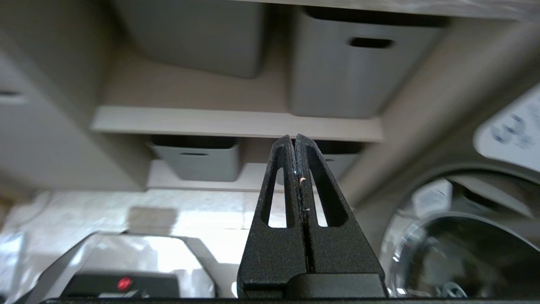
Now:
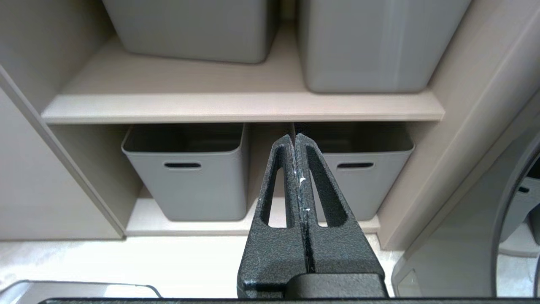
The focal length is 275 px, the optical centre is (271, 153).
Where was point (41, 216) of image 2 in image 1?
[85, 179]
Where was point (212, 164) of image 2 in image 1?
[216, 154]
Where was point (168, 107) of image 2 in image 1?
[185, 122]
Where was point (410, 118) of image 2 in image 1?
[360, 140]
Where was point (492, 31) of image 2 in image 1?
[414, 103]
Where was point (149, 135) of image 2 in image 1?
hidden
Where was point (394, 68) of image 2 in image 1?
[352, 106]
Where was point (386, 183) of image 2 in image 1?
[344, 167]
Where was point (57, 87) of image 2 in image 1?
[97, 100]
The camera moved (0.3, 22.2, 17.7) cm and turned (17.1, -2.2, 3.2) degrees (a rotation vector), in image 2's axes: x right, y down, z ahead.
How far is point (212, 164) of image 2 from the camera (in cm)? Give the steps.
In image 1: (216, 154)
Lens distortion: small
With the camera's turn undone = (216, 154) rotated by (-17.1, 2.2, -3.2) degrees = (227, 241)
Shift in y = 241 − 164 = 77 px
Pixels from centre = 241 − 153 = 88 px
Depth = (focal length × move down − pixels from centre × move ahead) / shift = (275 × 22.2 − 88 × 17.7) / 77 = (6105 − 1557.6) / 77 = 4547.4 / 77 = 59.1 cm
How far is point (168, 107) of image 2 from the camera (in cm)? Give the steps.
In image 1: (185, 122)
Lens distortion: small
With the camera's turn undone = (185, 122) rotated by (-17.1, 2.2, -3.2) degrees = (196, 209)
Shift in y = 209 − 107 = 102 px
Pixels from centre = 209 − 153 = 56 px
Depth = (focal length × move down − pixels from centre × move ahead) / shift = (275 × 22.2 − 56 × 17.7) / 102 = (6105 − 991.2) / 102 = 5113.8 / 102 = 50.1 cm
